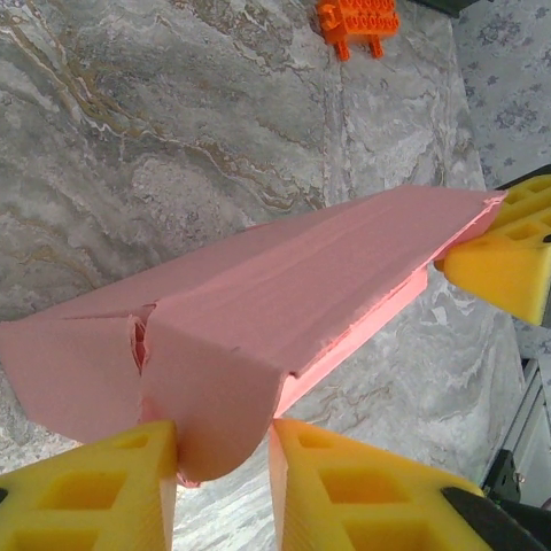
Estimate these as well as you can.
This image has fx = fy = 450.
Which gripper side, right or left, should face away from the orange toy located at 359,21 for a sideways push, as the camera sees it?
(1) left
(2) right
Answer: 1
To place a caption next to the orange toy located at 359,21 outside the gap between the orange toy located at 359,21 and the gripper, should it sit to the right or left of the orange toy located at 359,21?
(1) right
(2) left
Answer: 1
